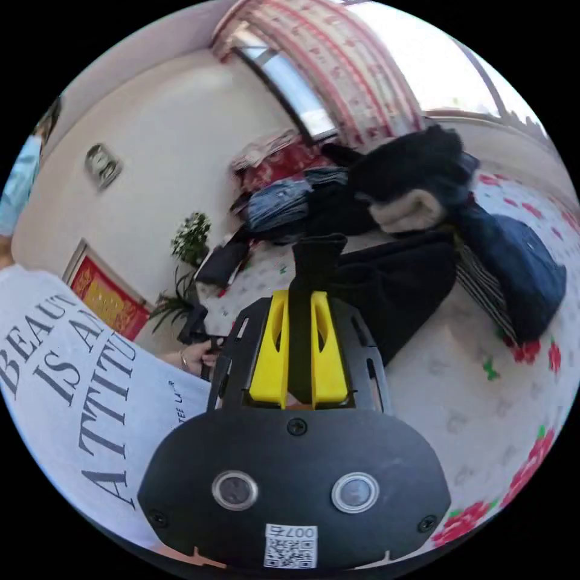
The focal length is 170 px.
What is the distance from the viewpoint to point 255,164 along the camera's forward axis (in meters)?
1.18

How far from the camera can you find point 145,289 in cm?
142.0

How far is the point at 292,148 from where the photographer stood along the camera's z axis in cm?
128.3

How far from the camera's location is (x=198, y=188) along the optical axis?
1370mm

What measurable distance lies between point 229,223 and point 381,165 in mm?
1664

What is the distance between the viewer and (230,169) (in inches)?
56.91

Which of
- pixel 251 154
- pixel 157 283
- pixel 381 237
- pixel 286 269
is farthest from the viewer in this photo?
pixel 157 283

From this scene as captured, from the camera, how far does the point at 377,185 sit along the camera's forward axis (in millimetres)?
381

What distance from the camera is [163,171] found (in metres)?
1.11

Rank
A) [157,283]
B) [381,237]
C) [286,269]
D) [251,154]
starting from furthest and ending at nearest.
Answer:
1. [157,283]
2. [251,154]
3. [286,269]
4. [381,237]

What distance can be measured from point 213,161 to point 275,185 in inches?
44.55

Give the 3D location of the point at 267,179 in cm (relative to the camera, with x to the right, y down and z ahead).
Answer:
(-19.7, -100.9, 126.9)

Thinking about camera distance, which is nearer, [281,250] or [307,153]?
[281,250]

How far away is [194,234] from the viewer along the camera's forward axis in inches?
46.61

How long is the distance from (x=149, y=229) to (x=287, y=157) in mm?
1510

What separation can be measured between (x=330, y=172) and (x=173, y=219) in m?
1.56

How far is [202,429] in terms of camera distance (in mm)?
42

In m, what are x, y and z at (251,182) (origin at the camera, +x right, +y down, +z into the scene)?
(-0.363, -1.036, 1.332)

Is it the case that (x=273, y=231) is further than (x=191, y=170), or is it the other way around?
(x=191, y=170)

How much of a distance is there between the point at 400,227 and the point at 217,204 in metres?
1.71

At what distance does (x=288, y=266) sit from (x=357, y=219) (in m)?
0.37

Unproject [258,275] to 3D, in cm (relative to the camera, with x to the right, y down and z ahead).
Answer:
(-16.7, -10.1, 86.4)

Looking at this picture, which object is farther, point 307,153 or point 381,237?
point 307,153
